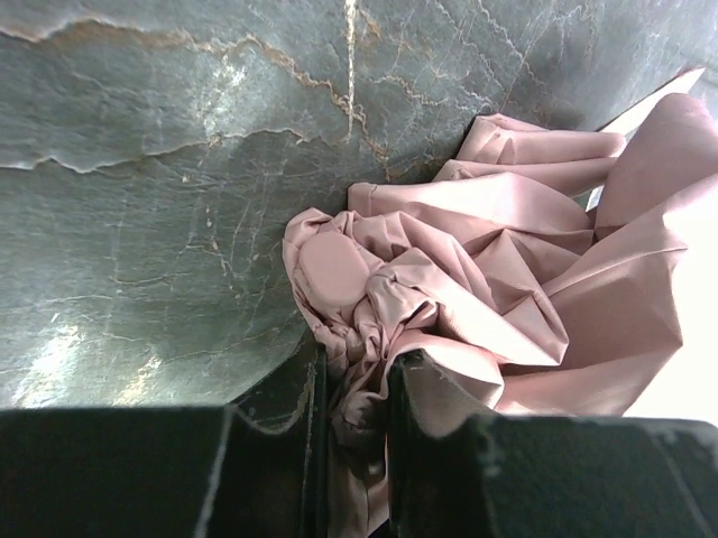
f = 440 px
[request] I'd like the distance from the camera to the spot at (645, 291). Measure in millimeters. Tell me briefly.
[reply] Close to 129 mm.
[request] How far does the camera sit from the spot at (252, 30)? Measure in millimeters. Tell me briefly.
[reply] Close to 79 mm.
[request] How far does the camera sit from the spot at (364, 339)? Measure in millimeters. Tell me briefly.
[reply] 113 mm.
